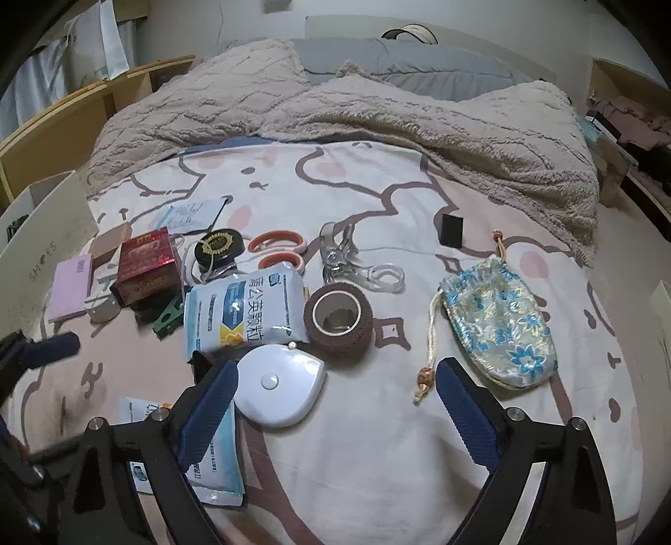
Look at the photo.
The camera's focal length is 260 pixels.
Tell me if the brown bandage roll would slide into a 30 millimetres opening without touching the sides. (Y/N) N
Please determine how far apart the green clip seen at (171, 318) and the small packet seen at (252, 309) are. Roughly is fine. 73 millimetres
